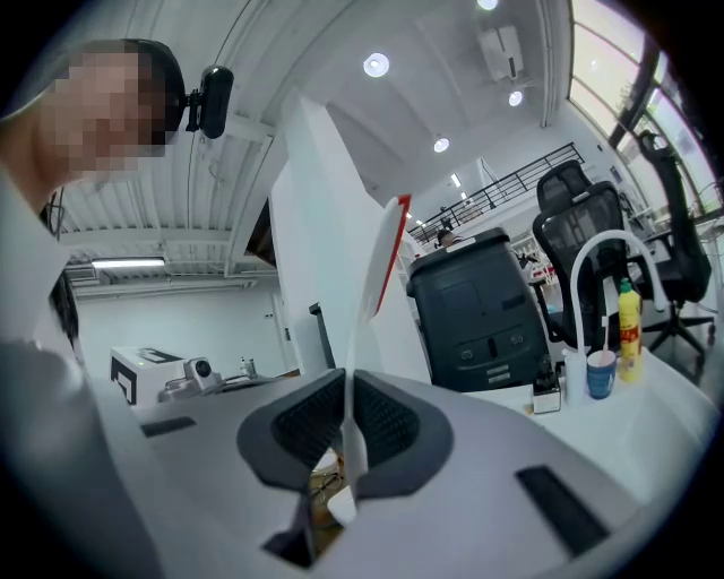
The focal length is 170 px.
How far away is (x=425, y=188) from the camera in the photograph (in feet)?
17.884

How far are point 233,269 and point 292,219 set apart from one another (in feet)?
7.574

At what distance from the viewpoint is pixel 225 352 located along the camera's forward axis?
287.9cm

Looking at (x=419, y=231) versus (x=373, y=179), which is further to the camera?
(x=419, y=231)

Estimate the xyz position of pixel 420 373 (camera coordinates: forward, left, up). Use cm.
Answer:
(52.7, -21.4, -29.3)

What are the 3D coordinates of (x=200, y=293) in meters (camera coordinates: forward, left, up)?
(2.872, 3.311, -0.122)

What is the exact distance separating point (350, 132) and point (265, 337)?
16.922ft

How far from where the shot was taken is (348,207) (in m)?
0.557

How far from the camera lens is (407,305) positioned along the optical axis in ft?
2.013

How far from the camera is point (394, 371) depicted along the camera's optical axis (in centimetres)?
43.8

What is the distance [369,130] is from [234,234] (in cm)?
382.0

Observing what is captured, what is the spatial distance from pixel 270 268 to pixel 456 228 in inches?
213.10

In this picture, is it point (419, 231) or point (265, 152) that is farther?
point (419, 231)

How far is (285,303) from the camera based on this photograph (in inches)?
52.79

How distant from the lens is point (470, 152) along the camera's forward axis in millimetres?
3939

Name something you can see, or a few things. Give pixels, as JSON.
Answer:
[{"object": "squeegee", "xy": [380, 265]}]

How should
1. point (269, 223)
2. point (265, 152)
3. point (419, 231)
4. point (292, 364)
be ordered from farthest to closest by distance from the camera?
1. point (419, 231)
2. point (292, 364)
3. point (269, 223)
4. point (265, 152)

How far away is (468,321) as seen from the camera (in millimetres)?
645
